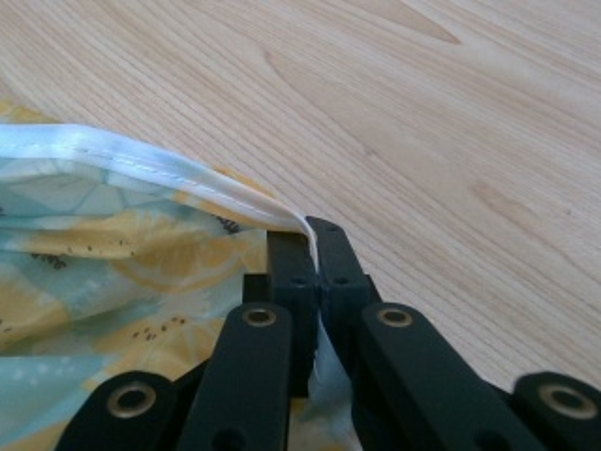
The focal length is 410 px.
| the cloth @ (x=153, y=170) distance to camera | 9.8 centimetres |
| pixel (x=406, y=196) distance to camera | 13.5 centimetres |
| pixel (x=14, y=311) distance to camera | 9.1 centimetres |
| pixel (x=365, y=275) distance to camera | 8.6 centimetres |
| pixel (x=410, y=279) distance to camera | 12.4 centimetres |
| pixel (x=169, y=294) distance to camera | 11.0 centimetres |
